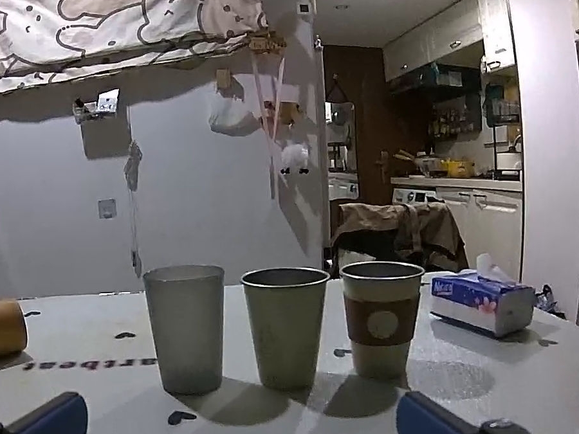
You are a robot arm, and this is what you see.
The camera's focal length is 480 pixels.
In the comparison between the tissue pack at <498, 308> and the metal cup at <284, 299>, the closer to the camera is the metal cup.
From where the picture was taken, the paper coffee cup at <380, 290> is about 16.5 in away.
